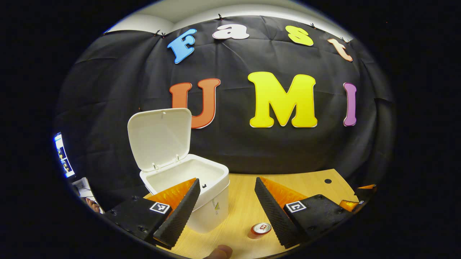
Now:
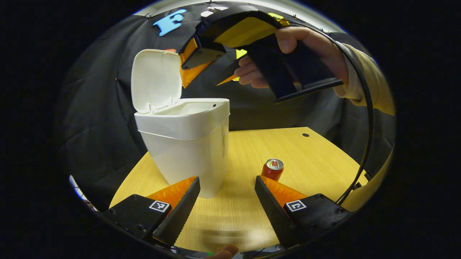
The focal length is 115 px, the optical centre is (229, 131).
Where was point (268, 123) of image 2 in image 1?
[291, 169]
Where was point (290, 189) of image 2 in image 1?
on the gripper
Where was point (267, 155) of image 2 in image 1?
hidden
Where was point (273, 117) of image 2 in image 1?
[297, 163]
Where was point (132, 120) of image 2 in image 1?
hidden
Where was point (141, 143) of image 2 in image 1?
hidden
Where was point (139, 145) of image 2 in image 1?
hidden
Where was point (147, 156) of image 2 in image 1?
hidden
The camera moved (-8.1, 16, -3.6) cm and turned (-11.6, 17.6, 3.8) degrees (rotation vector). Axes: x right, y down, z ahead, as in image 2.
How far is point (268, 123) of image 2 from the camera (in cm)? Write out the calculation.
Match in image 1: (291, 169)
Lens distortion: too large to triangulate
Estimated depth ≈ 72.2 cm
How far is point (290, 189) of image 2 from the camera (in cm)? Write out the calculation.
Match in image 1: it moves with the camera, so can't triangulate
Estimated depth ≈ 9.7 cm
